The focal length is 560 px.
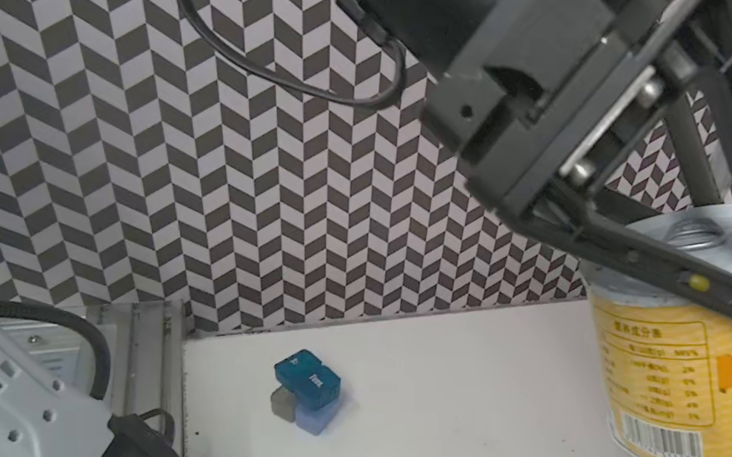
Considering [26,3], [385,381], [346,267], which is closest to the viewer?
[26,3]

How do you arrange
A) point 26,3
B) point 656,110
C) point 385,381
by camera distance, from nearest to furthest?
point 656,110 < point 26,3 < point 385,381

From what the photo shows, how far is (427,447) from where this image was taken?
1.797 feet

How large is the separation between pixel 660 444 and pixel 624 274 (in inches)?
2.05

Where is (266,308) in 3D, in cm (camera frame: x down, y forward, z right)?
(9.9, 72.4, -11.5)

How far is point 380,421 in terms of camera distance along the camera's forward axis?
0.57 metres

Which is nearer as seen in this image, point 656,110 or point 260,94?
point 656,110

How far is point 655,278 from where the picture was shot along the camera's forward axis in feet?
0.45

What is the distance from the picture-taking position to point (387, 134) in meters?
0.64

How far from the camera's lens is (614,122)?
13.0cm

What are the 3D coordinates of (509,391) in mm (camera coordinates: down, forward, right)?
(181, 617, 169)

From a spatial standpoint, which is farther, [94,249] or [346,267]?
[346,267]

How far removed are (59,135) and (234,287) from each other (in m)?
0.21

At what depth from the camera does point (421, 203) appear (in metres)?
0.69

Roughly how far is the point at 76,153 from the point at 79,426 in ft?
1.00

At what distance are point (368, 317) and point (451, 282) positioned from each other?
12.2cm

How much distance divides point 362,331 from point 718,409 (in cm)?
56.2

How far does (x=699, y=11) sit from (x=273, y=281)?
0.62 m

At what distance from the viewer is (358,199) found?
669 millimetres

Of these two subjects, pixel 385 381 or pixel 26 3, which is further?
pixel 385 381

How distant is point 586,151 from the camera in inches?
5.29

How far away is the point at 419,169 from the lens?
0.67 meters

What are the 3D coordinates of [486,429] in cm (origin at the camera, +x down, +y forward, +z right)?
(20.6, 56.8, 13.0)
